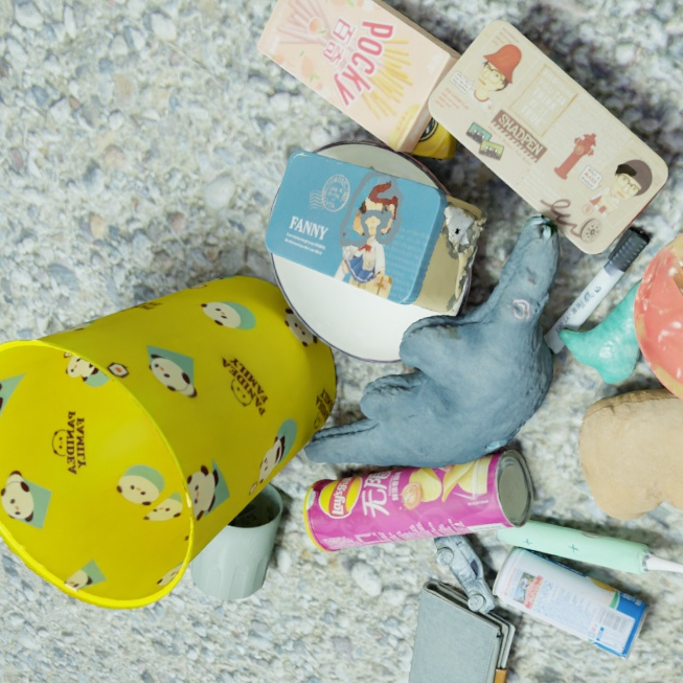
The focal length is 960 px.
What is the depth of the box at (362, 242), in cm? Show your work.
Endpoints: (274, 202), (473, 256)
Actual size: about 15.5 cm
Size in pixels = sqrt((473 - 274)^2 + (256 - 202)^2) = 206 px
Distance from the camera = focal length * actual size / size in pixels = 960 * 15.5 / 206 = 72.2 cm
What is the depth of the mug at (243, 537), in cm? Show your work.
Endpoints: (196, 587), (283, 501)
Actual size: about 12.7 cm
Size in pixels = sqrt((283 - 196)^2 + (587 - 501)^2) = 122 px
Distance from the camera = focal length * actual size / size in pixels = 960 * 12.7 / 122 = 99.9 cm
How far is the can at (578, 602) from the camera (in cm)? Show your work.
Endpoints: (499, 569), (639, 630)
Actual size: about 13.8 cm
Size in pixels = sqrt((639 - 499)^2 + (630 - 569)^2) = 153 px
Distance from the camera = focal length * actual size / size in pixels = 960 * 13.8 / 153 = 86.6 cm
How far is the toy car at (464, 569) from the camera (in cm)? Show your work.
Endpoints: (442, 536), (492, 610)
Actual size: about 8.4 cm
Size in pixels = sqrt((492 - 442)^2 + (610 - 536)^2) = 89 px
Distance from the camera = focal length * actual size / size in pixels = 960 * 8.4 / 89 = 90.6 cm
